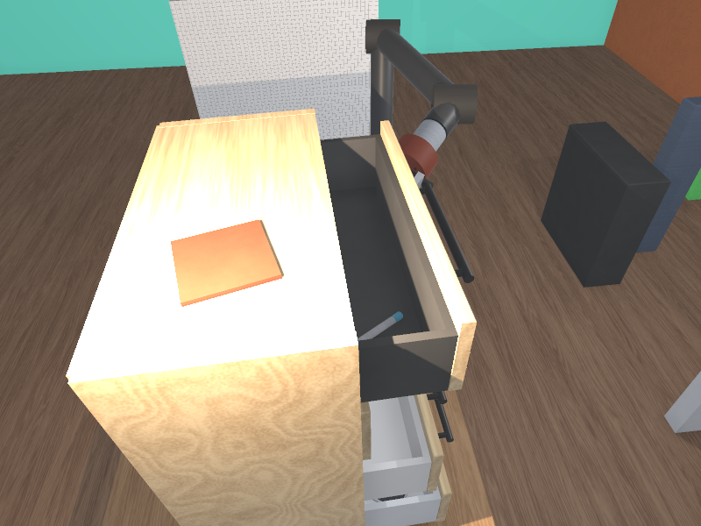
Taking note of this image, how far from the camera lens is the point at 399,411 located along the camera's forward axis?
0.662 meters

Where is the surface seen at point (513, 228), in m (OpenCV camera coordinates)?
(0.793, -0.168, 2.280)

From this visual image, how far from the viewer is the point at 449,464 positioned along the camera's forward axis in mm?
735

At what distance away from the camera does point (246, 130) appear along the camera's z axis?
0.577 metres

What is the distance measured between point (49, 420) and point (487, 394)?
59.34 inches

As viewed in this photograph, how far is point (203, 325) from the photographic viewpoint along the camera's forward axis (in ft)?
1.147

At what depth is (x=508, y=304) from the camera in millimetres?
1922

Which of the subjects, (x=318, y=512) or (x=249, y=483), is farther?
(x=318, y=512)

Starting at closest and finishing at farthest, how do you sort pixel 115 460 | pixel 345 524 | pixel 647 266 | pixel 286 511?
pixel 286 511, pixel 345 524, pixel 115 460, pixel 647 266

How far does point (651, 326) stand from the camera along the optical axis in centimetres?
181.5

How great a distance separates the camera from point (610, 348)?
1.747 meters

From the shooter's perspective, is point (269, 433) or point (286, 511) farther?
point (286, 511)

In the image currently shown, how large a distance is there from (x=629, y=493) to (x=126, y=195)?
2.620 metres

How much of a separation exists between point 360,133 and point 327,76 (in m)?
0.229

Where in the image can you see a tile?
(223, 262)

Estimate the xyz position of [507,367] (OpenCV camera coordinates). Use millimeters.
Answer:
(569, 379, 1701)

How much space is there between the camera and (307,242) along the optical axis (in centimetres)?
41.6

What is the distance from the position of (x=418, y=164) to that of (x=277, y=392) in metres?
0.500
